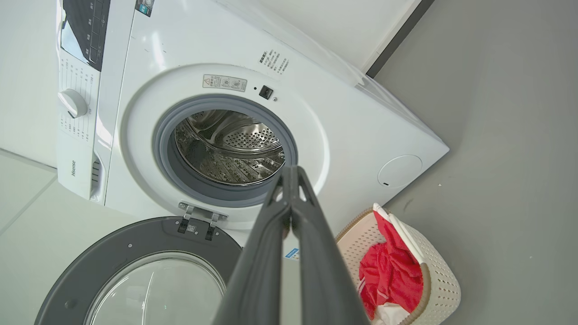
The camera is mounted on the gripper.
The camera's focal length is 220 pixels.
**What distance is the surface at <269, 120> from the camera at? Roughly is fine. Spell it out.**
Four hundred seventy-nine millimetres.

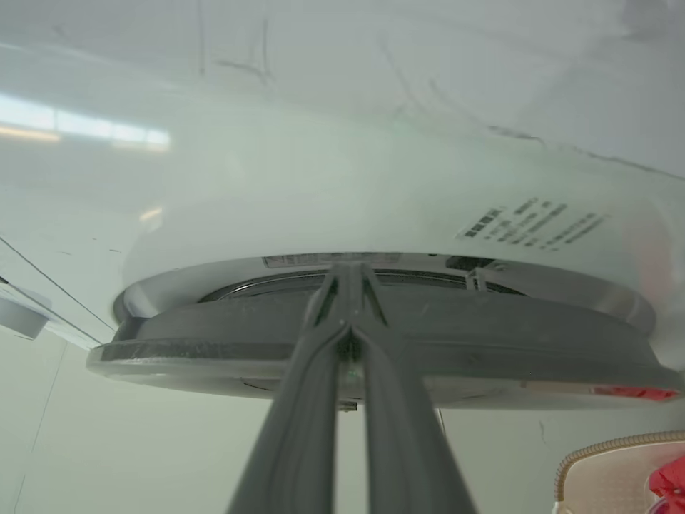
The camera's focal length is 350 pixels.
**What distance is the surface at <36, 215> from the camera at? Roughly is fine. Spell it out.**
One hundred forty-three millimetres.

